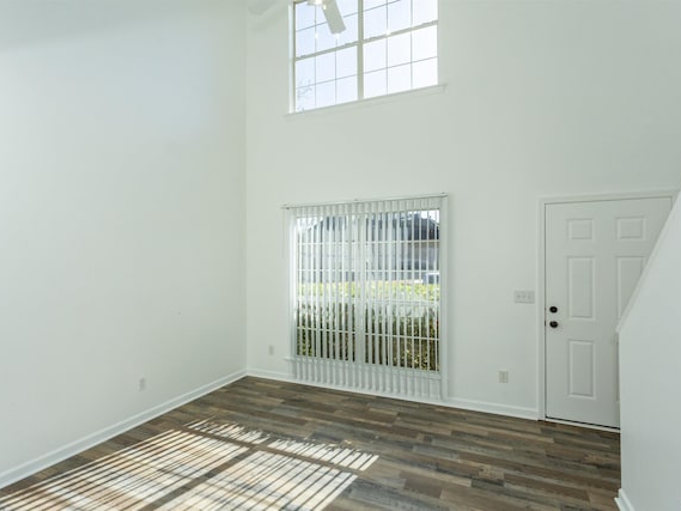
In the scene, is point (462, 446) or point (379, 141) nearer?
point (462, 446)

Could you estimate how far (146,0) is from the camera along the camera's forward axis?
324 cm

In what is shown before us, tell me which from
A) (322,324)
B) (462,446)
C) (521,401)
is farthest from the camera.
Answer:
(322,324)

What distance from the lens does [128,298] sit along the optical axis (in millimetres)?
3075

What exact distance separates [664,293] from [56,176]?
3745 millimetres

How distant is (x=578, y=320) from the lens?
10.7 feet

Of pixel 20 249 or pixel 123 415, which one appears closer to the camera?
pixel 20 249

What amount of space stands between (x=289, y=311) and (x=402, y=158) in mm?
2194

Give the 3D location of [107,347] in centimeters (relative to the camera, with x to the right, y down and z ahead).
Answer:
(-190, 75, 289)

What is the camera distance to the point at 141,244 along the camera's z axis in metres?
3.19

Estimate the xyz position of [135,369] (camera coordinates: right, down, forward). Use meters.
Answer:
(-1.81, 1.01, 3.15)

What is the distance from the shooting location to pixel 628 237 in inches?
123

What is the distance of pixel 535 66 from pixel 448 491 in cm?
360

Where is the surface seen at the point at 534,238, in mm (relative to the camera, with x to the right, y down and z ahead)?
(1803, -156, 3380)

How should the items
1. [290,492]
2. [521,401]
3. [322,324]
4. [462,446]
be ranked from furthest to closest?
[322,324], [521,401], [462,446], [290,492]

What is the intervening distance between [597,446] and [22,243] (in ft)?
14.6

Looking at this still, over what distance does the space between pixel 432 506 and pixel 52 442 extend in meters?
2.63

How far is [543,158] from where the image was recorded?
335 centimetres

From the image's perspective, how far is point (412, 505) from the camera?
212 cm

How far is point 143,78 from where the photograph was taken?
324cm

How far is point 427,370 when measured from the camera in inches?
146

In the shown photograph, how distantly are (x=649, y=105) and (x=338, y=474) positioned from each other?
3839 millimetres

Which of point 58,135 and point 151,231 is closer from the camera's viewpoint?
point 58,135
